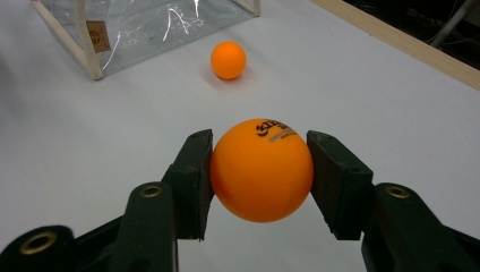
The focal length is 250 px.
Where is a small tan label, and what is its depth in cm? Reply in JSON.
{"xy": [97, 36], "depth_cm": 25.6}
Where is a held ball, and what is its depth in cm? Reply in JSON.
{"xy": [260, 169], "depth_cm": 6.8}
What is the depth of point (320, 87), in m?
0.287
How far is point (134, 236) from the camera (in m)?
0.052
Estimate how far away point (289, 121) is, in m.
0.254
